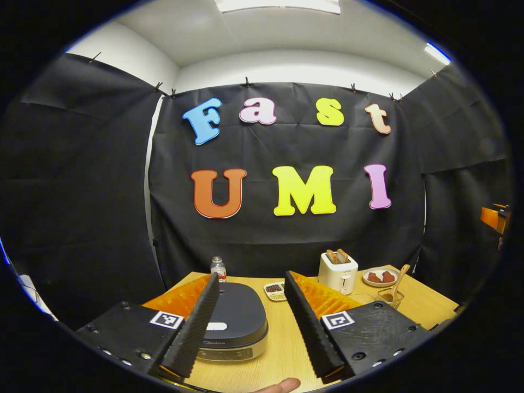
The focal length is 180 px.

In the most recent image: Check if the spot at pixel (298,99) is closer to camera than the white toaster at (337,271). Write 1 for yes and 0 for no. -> 0
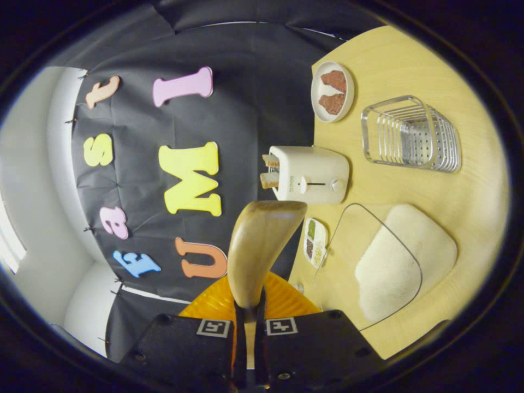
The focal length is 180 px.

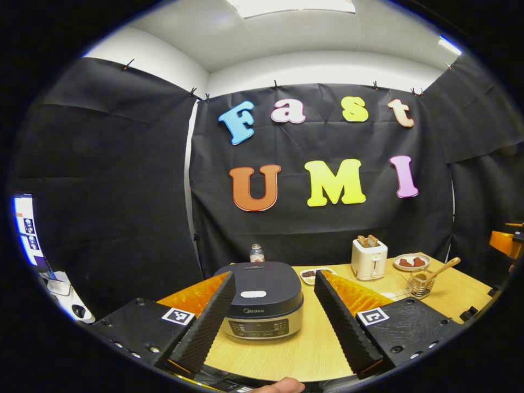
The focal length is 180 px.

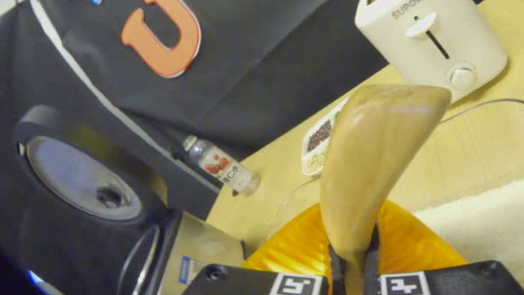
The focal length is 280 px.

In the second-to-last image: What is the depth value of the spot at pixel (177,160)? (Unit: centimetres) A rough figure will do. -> Its depth is about 95 cm.
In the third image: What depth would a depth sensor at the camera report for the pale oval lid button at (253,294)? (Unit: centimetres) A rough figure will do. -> 29 cm, roughly.
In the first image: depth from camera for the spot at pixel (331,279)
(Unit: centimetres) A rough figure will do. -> Estimated at 51 cm.
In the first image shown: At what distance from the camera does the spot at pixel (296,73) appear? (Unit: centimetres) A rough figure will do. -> 91 cm, roughly.
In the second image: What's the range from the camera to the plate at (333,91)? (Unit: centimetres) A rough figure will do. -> Maybe 36 cm.
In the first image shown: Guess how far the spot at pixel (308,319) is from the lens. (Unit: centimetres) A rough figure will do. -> I'd say 7 cm.
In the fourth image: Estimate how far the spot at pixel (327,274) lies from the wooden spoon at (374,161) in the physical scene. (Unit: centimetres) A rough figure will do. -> approx 5 cm
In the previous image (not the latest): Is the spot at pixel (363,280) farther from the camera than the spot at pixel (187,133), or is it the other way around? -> The more distant is the spot at pixel (187,133).
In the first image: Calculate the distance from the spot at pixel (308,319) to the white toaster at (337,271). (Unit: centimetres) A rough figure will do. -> Somewhere around 54 cm.
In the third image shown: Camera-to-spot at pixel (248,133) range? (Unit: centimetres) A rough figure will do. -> Roughly 101 cm from the viewpoint.
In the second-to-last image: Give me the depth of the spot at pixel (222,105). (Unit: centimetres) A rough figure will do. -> 106 cm.
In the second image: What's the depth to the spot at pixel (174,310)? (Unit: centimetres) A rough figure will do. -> Approximately 87 cm.
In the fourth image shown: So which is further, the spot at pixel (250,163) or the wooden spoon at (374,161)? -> That's the spot at pixel (250,163).
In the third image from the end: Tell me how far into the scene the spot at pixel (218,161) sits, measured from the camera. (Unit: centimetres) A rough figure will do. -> It's 70 cm away.
